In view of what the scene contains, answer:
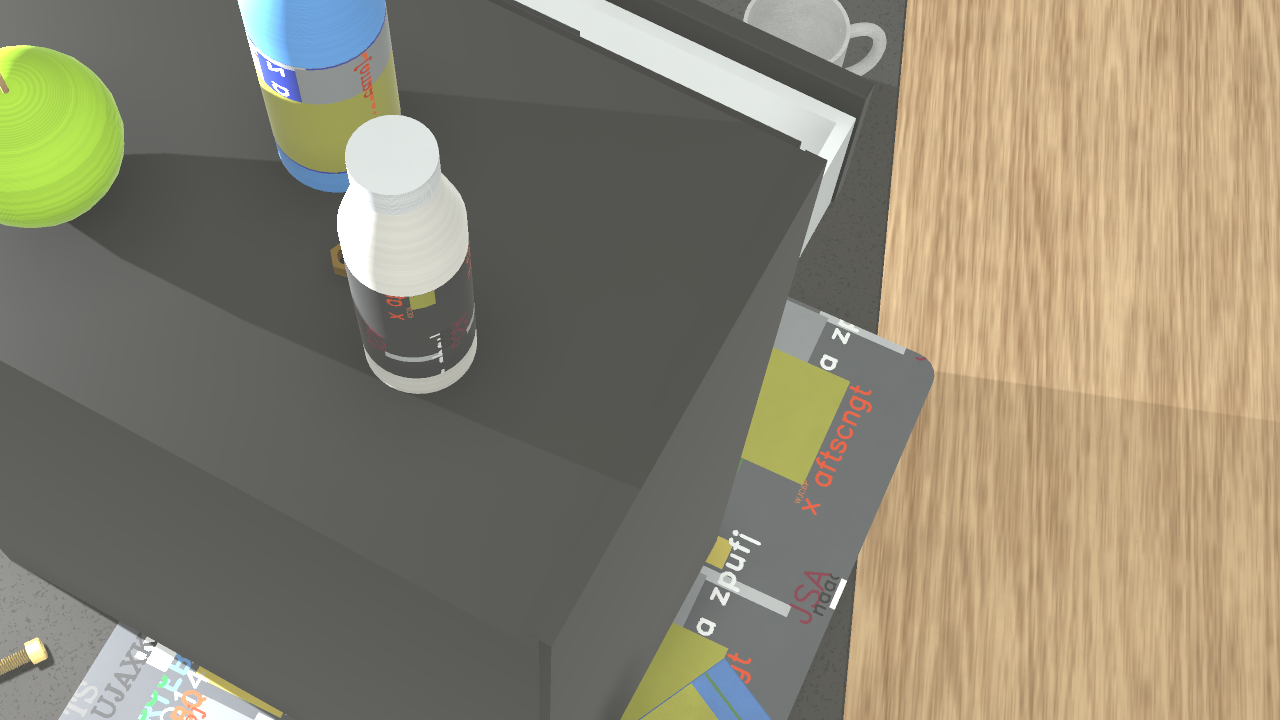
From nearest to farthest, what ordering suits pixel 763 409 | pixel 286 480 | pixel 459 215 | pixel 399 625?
pixel 459 215
pixel 286 480
pixel 399 625
pixel 763 409

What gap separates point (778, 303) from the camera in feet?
2.664

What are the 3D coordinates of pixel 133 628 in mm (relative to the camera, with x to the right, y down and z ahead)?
(-337, 179, 1136)

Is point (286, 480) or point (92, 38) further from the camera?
point (92, 38)

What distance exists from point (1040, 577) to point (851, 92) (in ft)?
3.539

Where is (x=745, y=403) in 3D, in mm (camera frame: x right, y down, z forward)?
(55, 23, 897)

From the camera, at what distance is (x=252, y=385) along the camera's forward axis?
666mm

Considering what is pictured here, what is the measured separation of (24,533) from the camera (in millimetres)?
1019

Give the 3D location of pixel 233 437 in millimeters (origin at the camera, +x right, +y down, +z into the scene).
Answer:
(-156, 30, 657)

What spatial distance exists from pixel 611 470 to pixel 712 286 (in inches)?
3.55

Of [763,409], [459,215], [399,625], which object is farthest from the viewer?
[763,409]

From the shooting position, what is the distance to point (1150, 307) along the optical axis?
2.003 m

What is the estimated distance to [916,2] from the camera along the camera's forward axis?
2168 millimetres

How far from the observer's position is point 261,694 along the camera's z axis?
43.20 inches

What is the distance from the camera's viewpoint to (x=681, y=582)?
1.064 metres

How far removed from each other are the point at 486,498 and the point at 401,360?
62 mm

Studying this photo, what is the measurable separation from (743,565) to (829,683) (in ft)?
0.324

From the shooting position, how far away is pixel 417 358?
2.093 feet

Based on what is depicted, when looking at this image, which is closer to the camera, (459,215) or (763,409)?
(459,215)

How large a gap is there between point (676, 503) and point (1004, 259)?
1.295 metres

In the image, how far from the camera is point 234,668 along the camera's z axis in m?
1.059

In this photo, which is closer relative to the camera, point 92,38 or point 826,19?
point 92,38

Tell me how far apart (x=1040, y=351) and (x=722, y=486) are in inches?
41.33
